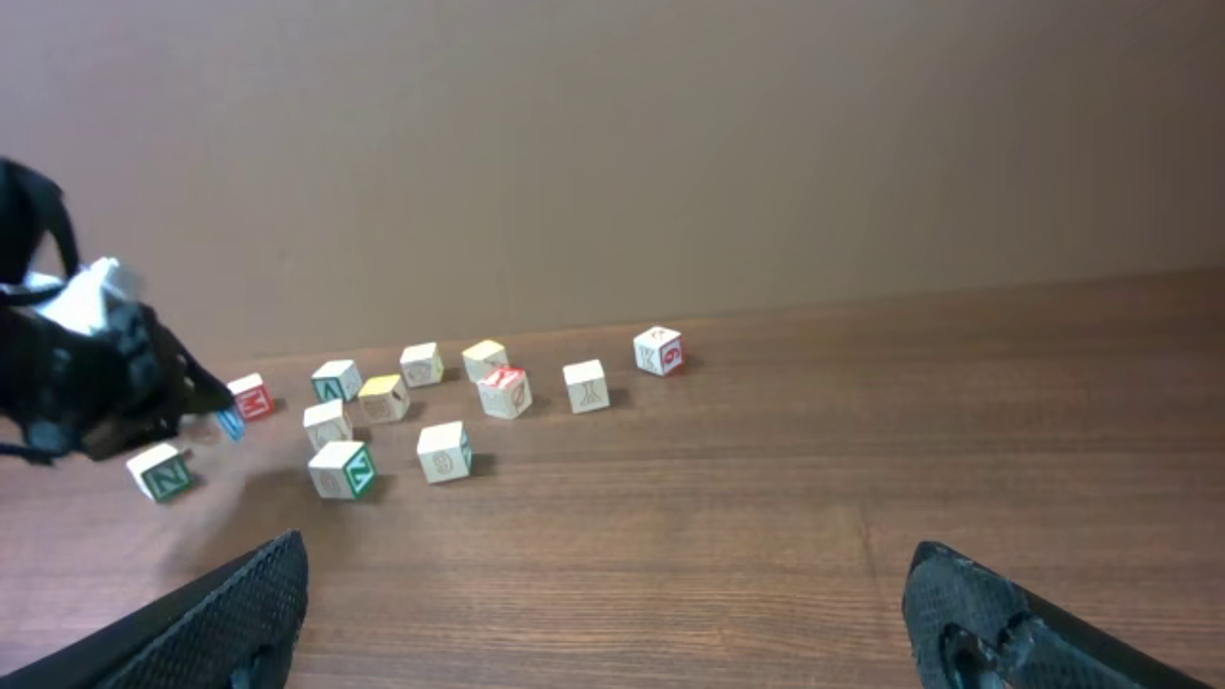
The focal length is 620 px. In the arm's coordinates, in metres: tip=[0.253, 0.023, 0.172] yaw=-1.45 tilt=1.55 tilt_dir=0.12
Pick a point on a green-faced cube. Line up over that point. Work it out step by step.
Green-faced cube: at (341, 466)
Where the gripper would land: below the image
Offset right in the image ~ -0.209 m
Offset up in the image ~ 0.275 m
Image right, in the arm's axes = (cos(yaw), sin(yaw)) = (cos(-1.45), sin(-1.45)) = (0.121, -0.993)
Image up, in the arm's axes = (-sin(yaw), cos(yaw)) = (0.993, 0.121)
Move = offset right * image right + offset up * image up = -0.209 * (0.121, -0.993) + 0.275 * (0.993, 0.121) = (0.248, 0.241) m
New position = tip + move = (0.253, 0.023) + (0.248, 0.241) = (0.501, 0.264) m
Distance to move = sqrt(0.248**2 + 0.241**2) = 0.346 m
Lined up before moving (within 0.02 m)? 0.346 >= 0.02, so no
